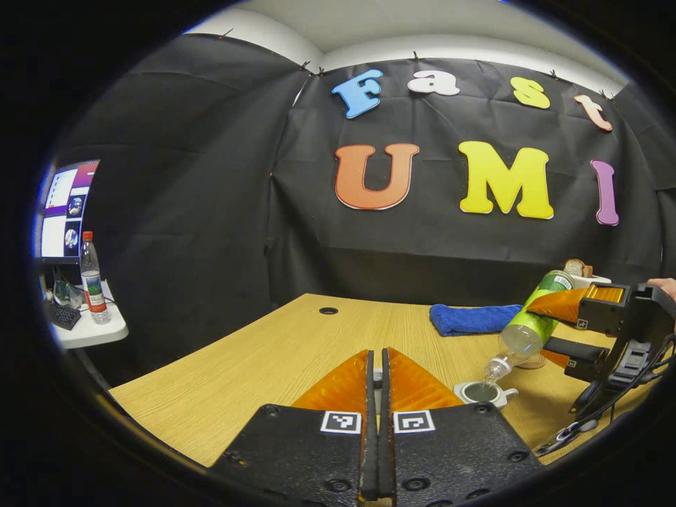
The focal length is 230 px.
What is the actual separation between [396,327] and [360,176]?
0.606 m

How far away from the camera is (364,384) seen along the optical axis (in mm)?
99

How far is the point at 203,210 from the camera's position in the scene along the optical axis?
67.8cm

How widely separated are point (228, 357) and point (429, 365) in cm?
35.8

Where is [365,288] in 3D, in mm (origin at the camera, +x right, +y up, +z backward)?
(93, -139, -776)

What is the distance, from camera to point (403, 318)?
577 millimetres

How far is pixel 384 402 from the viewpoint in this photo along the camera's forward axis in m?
0.080

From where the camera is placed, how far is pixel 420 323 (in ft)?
1.742

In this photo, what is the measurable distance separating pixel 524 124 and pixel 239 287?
4.341 feet

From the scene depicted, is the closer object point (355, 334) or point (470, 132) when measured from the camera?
point (355, 334)

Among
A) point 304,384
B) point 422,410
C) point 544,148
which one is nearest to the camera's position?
point 422,410

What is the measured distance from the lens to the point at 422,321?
0.546 m

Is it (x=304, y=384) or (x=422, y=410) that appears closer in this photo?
(x=422, y=410)

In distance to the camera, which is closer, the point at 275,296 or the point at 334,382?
the point at 334,382

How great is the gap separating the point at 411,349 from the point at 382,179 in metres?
0.641

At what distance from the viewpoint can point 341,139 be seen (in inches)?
33.03

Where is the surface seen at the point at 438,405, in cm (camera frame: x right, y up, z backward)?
(4.0, -7.7, -7.0)

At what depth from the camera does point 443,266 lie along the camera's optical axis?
0.656 meters

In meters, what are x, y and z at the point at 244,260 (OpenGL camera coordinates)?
(-0.362, -0.030, -0.817)

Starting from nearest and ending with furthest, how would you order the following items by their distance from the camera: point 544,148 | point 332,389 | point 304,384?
point 332,389 < point 304,384 < point 544,148

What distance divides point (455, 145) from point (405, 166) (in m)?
0.212

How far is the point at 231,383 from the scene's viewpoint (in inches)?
9.97

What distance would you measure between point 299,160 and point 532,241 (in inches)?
37.27
